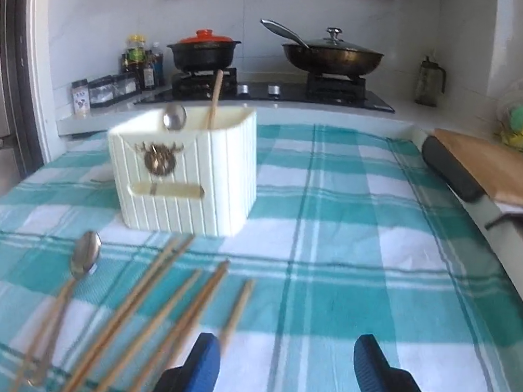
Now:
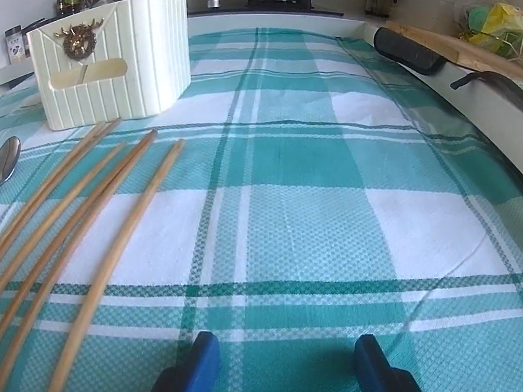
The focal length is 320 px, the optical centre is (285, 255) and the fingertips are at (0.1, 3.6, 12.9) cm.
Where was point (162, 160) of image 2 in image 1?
[237, 297]
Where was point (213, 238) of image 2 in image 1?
[280, 382]
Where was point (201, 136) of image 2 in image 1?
[269, 274]
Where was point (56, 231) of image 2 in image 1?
[150, 351]
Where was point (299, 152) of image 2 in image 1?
[348, 303]
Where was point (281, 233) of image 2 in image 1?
[330, 385]
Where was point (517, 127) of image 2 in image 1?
out of view
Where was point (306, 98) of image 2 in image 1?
[358, 235]
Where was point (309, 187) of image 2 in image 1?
[354, 341]
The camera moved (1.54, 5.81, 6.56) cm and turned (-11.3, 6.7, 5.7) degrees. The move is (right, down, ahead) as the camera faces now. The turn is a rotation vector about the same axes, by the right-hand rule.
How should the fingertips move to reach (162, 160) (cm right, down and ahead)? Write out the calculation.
In image 1: (237, 297)
Lens distortion: too large to triangulate
Depth ≈ 22.0 cm
Right of the camera ≈ -9.3 cm
Down from the camera ≈ -7.1 cm
From the fingertips = (right, down, depth) − fingertips = (-9.3, -7.1, 22.0) − (0.1, 3.6, 12.9) = (-9.4, -10.7, 9.1) cm
Between the fingers? no
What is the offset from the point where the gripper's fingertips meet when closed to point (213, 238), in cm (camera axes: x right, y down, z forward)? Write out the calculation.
In image 1: (280, 382)
Lens distortion: too large to triangulate
Depth ≈ 16.6 cm
Right of the camera = (x − centre x) × depth ÷ focal length = (213 − 285) × 16.6 ÷ 320 = -3.7 cm
Down from the camera = (y − centre y) × depth ÷ focal length = (238 − 255) × 16.6 ÷ 320 = -0.9 cm
From the fingertips = (right, down, depth) − fingertips = (-3.7, -0.9, 16.6) − (0.1, 3.6, 12.9) = (-3.8, -4.5, 3.7) cm
Between the fingers? no
